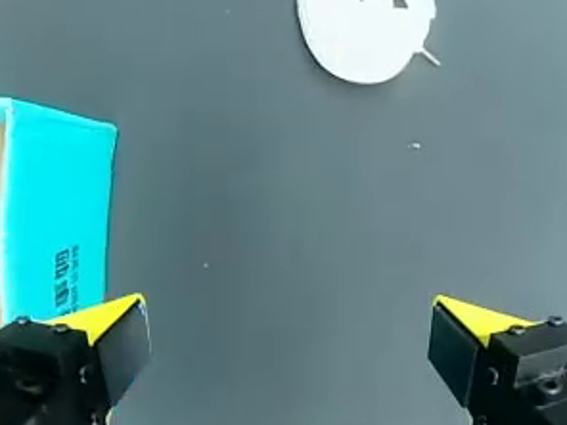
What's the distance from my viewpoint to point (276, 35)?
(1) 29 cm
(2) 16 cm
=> 1
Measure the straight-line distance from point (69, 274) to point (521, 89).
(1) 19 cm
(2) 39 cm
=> 2
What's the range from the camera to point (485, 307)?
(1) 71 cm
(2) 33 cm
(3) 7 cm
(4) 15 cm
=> 2
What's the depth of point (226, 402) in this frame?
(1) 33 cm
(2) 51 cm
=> 1
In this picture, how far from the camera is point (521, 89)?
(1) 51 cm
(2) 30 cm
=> 2
